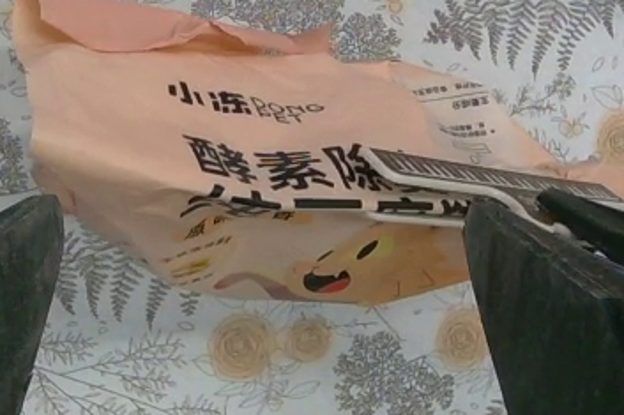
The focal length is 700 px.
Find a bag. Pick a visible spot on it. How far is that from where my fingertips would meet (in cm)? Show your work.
Where the fingertips would meet: pixel (264, 217), depth: about 14.9 cm
Bag: pixel (200, 140), depth: about 22.7 cm
Ahead = object depth - fingertip depth = 22.7 - 14.9 = 7.8 cm
Right of the fingertips: about -2.1 cm
Down from the fingertips: about -1.6 cm
Straight-line distance = sqrt(ahead^2 + right^2 + down^2) = sqrt(7.8^2 + (-2.1)^2 + (-1.6)^2) = 8.2 cm
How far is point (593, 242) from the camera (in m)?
0.236
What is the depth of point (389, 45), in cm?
42.1
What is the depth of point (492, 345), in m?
0.135
